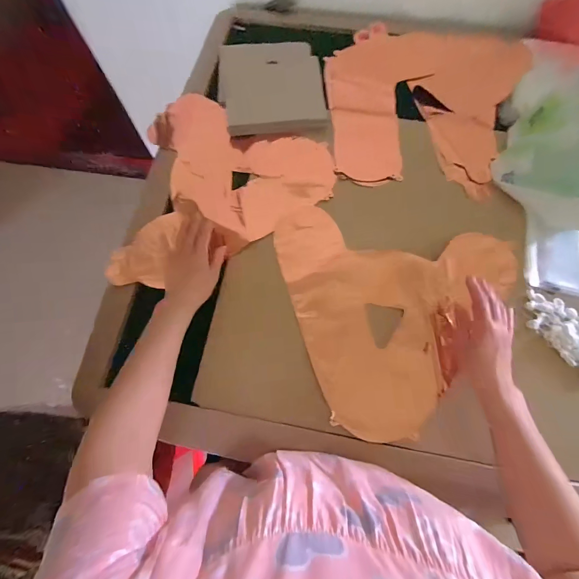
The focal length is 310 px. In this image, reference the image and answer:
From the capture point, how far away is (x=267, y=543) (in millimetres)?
247

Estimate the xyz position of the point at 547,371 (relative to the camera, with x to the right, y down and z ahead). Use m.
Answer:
(0.397, 0.126, 0.484)

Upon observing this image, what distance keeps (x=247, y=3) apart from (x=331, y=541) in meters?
1.05

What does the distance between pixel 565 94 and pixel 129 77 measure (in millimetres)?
906

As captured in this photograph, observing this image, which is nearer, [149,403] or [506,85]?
[149,403]

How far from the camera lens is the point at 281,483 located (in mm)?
310

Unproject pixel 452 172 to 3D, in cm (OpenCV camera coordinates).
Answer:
(30.4, -21.7, 58.5)

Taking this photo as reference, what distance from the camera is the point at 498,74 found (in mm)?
648

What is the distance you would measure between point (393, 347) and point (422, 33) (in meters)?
0.69

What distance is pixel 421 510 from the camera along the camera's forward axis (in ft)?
1.00

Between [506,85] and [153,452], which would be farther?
[506,85]

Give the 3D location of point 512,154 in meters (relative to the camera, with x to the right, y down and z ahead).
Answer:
(0.400, -0.242, 0.563)

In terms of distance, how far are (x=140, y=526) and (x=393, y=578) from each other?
0.20 meters

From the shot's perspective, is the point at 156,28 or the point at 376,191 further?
the point at 156,28

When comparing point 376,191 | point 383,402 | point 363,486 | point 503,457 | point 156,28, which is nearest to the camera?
point 363,486

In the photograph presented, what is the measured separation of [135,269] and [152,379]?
228 millimetres

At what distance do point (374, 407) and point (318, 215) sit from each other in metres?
0.32

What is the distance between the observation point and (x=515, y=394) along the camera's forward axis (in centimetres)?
39.0

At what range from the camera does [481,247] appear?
1.708 feet

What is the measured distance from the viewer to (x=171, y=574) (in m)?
0.21

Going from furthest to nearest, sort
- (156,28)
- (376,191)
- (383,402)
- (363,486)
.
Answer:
(156,28) > (376,191) > (383,402) > (363,486)

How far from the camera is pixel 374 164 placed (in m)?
0.59

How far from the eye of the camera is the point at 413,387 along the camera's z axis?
463 mm
